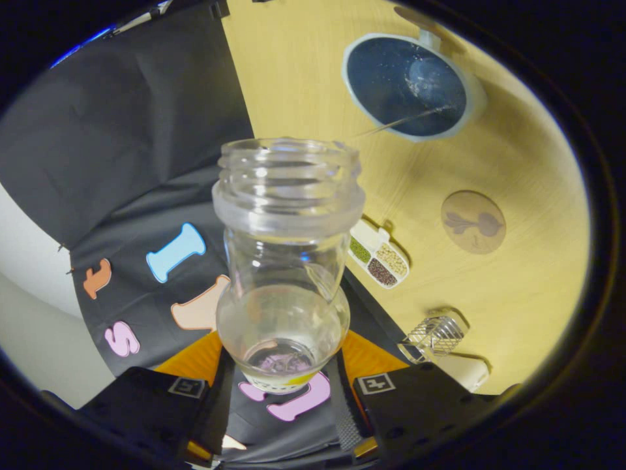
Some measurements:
**Question:** Give me the range from the camera to the point at column 435, row 165. (in mm)
**Answer:** 209 mm

**Question:** Determine the distance from the point at column 109, row 286 to the point at column 418, row 160. (in mm)
**Answer:** 1240 mm

**Question:** What's the additional depth of the point at column 426, row 203 compared with the point at column 418, row 160? (in mm)
**Answer:** 43 mm

**Question:** Camera distance of the point at column 104, row 219? (in mm)
**Answer:** 726 mm

**Question:** Find the depth of the point at column 415, row 235. (in mm)
**Answer:** 341 mm

